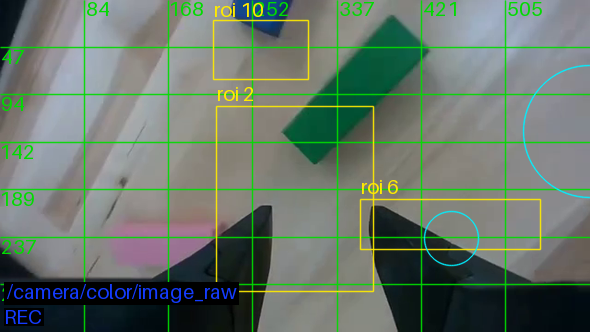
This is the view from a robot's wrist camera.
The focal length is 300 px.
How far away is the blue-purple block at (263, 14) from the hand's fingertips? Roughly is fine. 11cm
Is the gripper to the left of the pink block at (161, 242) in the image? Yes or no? no
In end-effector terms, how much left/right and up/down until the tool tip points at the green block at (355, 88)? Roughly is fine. 2cm to the right, 4cm up
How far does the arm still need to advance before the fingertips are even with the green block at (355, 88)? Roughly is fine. 5cm
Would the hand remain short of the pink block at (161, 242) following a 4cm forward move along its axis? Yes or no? yes
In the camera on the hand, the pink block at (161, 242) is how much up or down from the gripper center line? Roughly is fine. 6cm down
